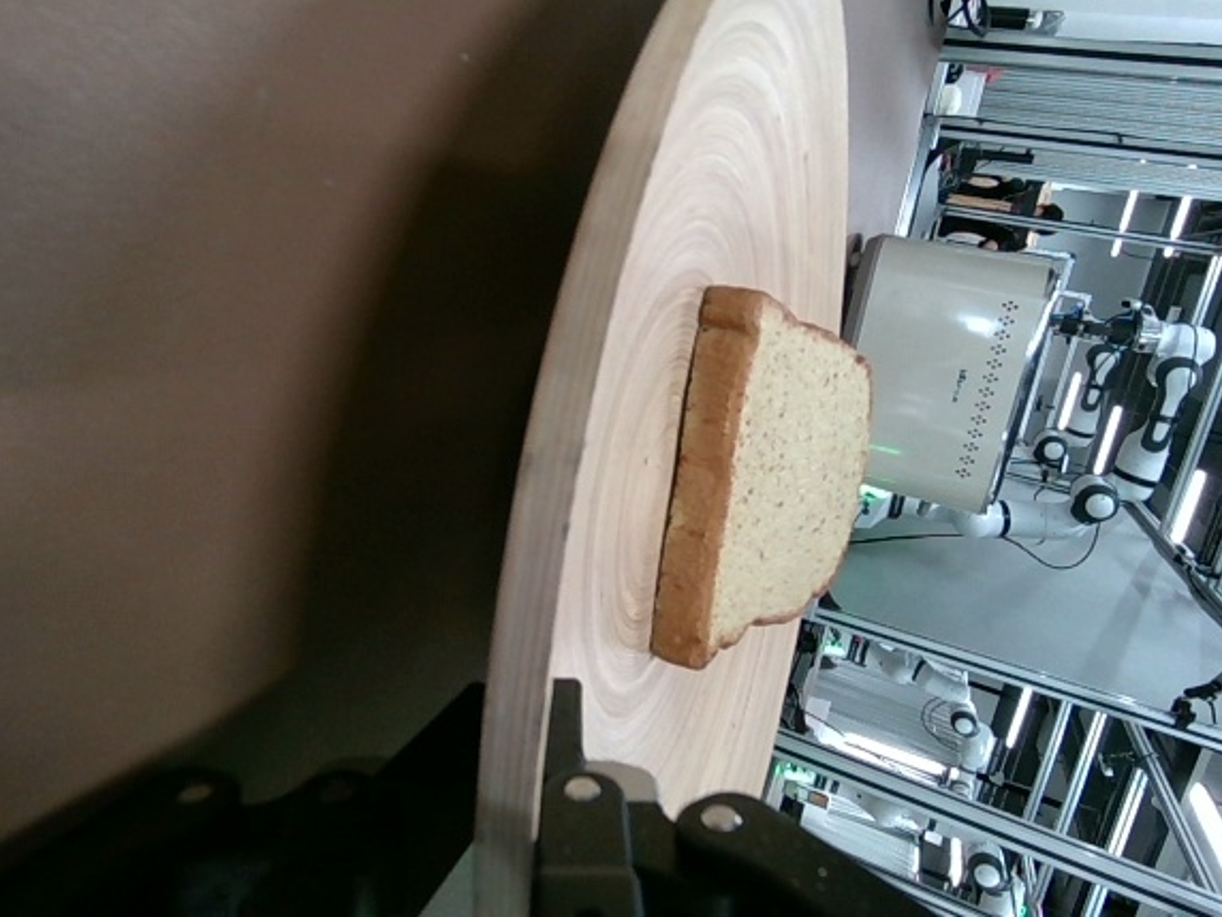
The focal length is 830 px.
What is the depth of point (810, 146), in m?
0.264
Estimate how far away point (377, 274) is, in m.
0.128
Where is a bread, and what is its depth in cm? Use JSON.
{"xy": [778, 394], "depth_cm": 23.3}
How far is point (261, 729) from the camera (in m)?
0.127
